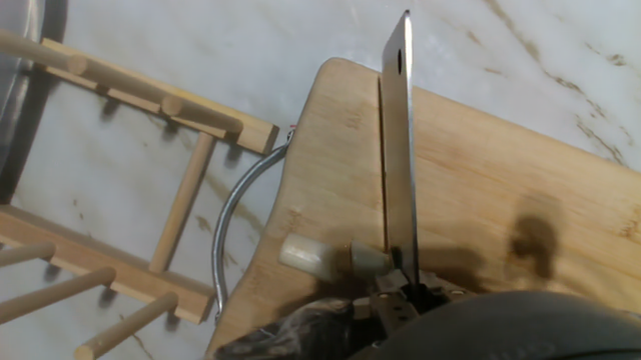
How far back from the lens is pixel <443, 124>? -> Pixel <443, 124> sits about 27.2 centimetres away.
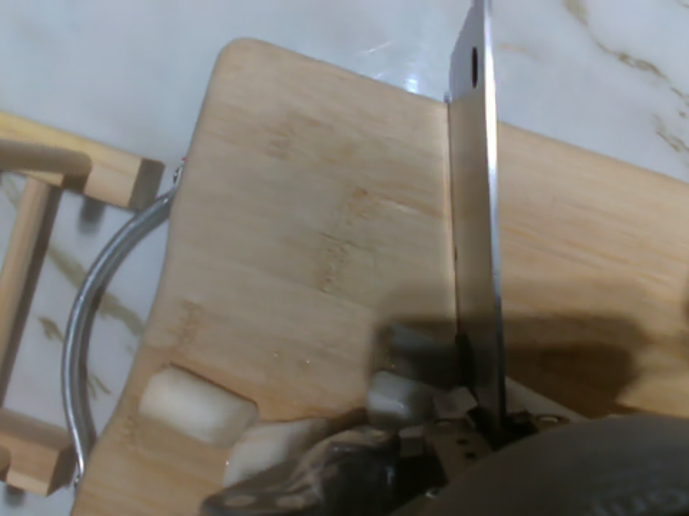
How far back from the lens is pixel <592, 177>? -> Pixel <592, 177> sits about 22.6 centimetres away.
